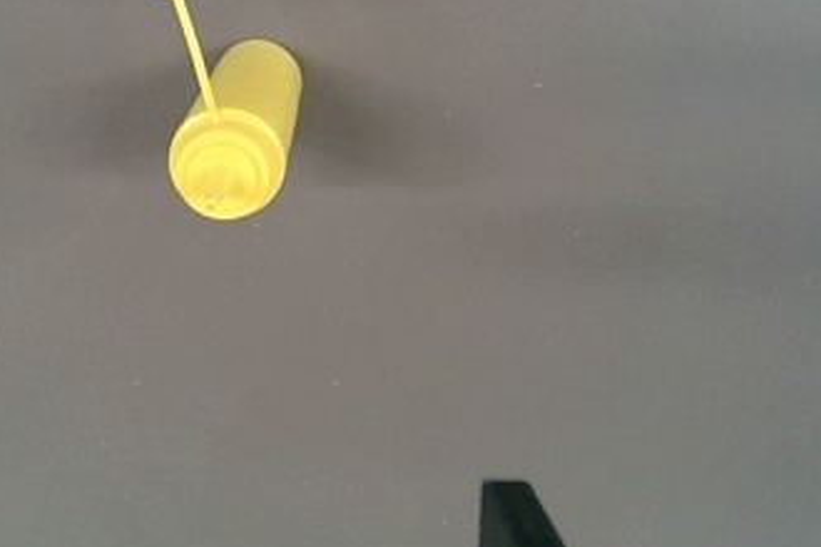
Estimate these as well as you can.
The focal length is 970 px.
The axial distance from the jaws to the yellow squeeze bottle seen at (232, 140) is 21.9 centimeters.
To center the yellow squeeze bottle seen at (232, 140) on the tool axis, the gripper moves 0.2 centimeters left and 3.9 centimeters up.
